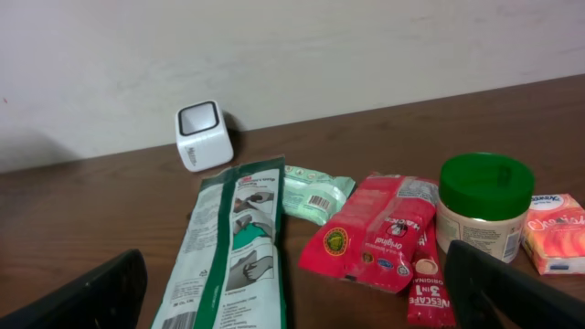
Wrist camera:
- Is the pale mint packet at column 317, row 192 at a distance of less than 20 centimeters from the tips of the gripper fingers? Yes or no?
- no
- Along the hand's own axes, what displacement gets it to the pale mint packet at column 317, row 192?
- right by 0.032 meters, down by 0.113 meters, forward by 0.246 meters
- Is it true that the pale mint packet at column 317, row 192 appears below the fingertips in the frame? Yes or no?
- no
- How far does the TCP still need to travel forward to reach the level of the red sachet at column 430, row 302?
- about 0.094 meters
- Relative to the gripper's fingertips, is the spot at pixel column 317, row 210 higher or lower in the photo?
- higher
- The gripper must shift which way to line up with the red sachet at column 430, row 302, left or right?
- right
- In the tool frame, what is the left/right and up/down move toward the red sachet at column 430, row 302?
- right by 0.109 meters, down by 0.124 meters
